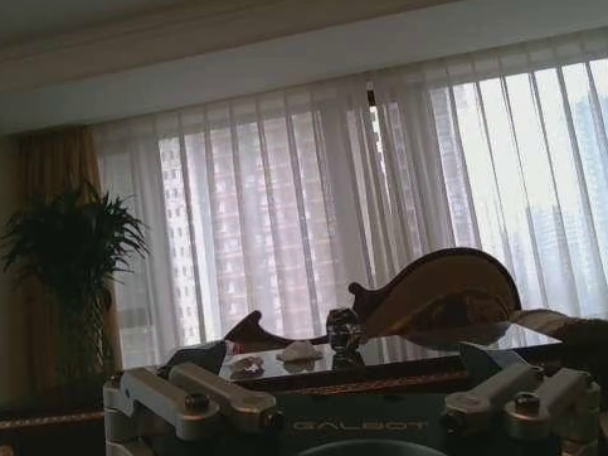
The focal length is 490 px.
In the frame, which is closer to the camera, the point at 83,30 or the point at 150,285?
the point at 83,30

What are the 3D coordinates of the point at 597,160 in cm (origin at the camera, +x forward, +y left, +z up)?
(302.3, -184.4, 42.3)

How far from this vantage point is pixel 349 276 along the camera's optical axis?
3.181 metres

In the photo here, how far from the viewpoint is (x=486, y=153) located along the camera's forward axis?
3.150m

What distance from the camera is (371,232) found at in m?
3.204

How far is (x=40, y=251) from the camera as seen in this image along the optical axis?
8.684 ft

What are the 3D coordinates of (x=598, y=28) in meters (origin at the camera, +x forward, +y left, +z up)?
(3.120, -1.905, 1.291)

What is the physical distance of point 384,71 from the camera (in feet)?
10.911

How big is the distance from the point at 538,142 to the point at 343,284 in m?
1.541

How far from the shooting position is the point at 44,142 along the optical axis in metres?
3.469

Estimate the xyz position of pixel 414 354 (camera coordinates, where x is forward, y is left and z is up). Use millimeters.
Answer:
(1010, -230, -263)

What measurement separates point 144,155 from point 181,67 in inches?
40.94

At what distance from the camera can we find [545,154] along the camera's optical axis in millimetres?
3081

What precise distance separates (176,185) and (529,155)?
2353mm

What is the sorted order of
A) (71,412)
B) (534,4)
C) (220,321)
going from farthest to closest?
(220,321) → (534,4) → (71,412)

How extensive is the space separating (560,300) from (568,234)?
0.410 m

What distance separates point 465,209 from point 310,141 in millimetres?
1111

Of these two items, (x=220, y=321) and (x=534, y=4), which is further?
(x=220, y=321)

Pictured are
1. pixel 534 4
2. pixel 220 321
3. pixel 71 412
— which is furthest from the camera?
pixel 220 321

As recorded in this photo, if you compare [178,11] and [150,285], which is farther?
[150,285]

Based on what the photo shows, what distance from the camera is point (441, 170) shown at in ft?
10.487

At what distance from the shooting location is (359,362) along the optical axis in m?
1.026

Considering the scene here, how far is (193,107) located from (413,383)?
301.3cm
